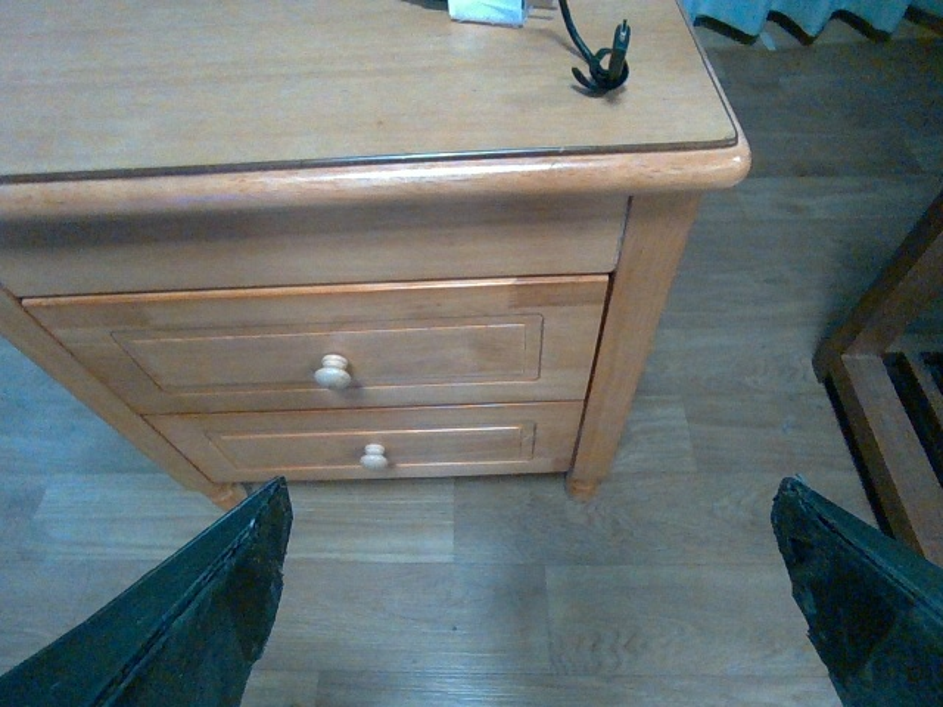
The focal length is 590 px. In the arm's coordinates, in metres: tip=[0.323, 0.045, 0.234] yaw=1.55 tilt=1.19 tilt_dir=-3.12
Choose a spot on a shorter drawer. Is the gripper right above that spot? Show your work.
Shorter drawer: pixel (370, 439)
Spot straight below the gripper: below the image
Offset right in the image: about -0.128 m
Offset up in the image: about 0.225 m
Image right, in the arm's axes = (cos(yaw), sin(yaw)) = (cos(1.55), sin(1.55)) = (0.021, 1.000)
Image up, in the arm's axes = (-sin(yaw), cos(yaw)) = (-1.000, 0.021)
Move = offset right * image right + offset up * image up = -0.128 * (0.021, 1.000) + 0.225 * (-1.000, 0.021) = (-0.228, -0.123) m
Goal = tip + move = (0.323, 0.045) + (-0.228, -0.123) = (0.095, -0.078) m
Distance to move = sqrt((-0.228)^2 + (-0.123)^2) = 0.259 m
Lined up (within 0.02 m)? 0.259 >= 0.02, so no
